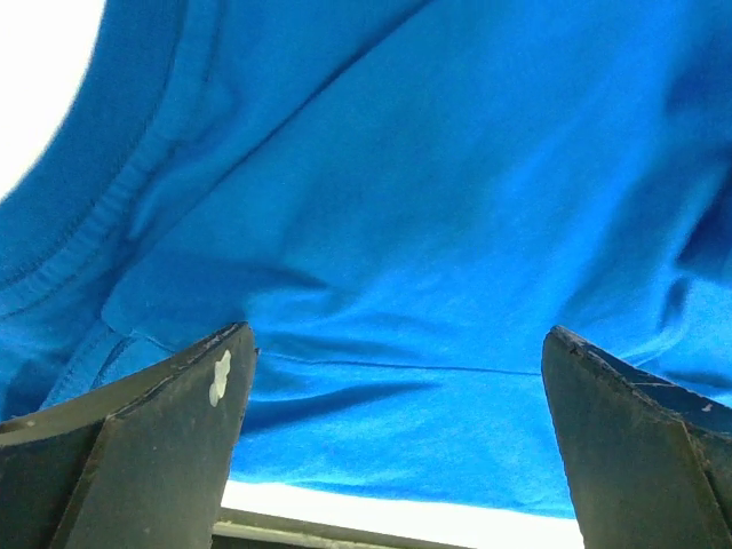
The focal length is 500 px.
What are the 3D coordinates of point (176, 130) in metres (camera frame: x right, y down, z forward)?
(-0.048, -0.037, 0.129)

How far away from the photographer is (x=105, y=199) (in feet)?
0.445

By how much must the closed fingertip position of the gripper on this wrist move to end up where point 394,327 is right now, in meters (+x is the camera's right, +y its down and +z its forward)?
(0.002, -0.001, 0.025)

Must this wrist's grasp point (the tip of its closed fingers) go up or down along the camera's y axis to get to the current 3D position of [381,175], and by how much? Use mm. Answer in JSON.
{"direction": "up", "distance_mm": 48}

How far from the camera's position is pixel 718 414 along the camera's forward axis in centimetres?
7.9

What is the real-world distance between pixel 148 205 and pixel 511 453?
0.640ft

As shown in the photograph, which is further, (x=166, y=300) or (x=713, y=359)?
(x=713, y=359)

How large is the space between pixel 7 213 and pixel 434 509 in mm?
231

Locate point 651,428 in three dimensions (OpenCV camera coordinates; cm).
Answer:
(4.9, 2.6, 8.1)

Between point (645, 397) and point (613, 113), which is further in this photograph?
point (613, 113)

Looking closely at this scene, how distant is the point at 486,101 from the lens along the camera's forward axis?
0.138 meters

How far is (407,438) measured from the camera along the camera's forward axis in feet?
0.713

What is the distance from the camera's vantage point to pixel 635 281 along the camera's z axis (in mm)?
175

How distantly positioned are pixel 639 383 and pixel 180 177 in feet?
0.401

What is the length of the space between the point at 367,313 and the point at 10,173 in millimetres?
107

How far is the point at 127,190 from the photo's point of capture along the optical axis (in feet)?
0.444

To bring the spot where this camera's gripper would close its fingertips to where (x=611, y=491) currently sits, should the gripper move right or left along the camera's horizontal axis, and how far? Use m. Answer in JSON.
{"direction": "right", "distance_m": 0.041}

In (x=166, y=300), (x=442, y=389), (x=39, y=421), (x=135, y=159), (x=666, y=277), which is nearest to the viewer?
(x=39, y=421)

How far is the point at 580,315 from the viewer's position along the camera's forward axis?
185mm

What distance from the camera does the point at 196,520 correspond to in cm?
11.0

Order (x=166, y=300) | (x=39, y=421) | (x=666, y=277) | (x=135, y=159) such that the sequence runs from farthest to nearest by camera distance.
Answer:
(x=666, y=277)
(x=166, y=300)
(x=135, y=159)
(x=39, y=421)

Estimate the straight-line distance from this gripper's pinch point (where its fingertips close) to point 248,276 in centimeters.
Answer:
4.9

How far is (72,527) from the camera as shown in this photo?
7.0 cm

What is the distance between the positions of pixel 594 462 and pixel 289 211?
103 millimetres

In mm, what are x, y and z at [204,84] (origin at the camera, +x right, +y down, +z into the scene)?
(-40, -47, 124)

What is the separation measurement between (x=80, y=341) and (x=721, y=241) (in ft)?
0.731

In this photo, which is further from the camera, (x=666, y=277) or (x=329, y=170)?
(x=666, y=277)
